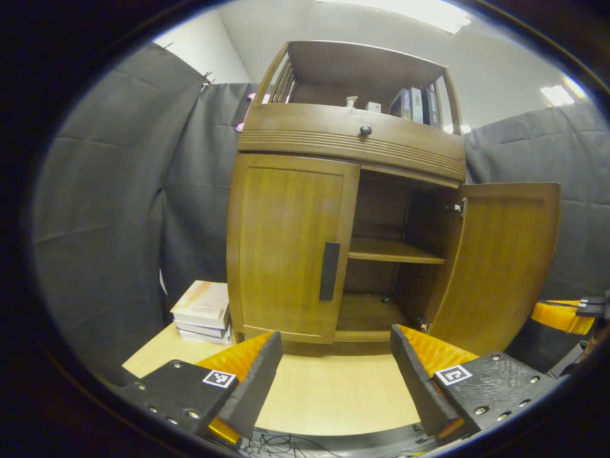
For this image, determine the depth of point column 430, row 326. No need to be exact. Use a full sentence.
In camera coordinates, point column 430, row 326 has a depth of 47 centimetres.
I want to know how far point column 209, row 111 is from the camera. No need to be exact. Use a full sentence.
Measured from the camera, point column 209, row 111 is 98 centimetres away.
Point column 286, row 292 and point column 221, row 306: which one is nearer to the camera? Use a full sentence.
Comparing point column 286, row 292 with point column 221, row 306, the nearer to the camera is point column 286, row 292.
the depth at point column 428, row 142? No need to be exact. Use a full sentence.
Point column 428, row 142 sits 43 centimetres from the camera.
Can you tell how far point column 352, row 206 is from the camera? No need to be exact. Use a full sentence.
Seen from the camera, point column 352, row 206 lies at a depth of 45 centimetres.
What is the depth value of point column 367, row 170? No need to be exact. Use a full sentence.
Point column 367, row 170 appears at a camera distance of 45 centimetres.
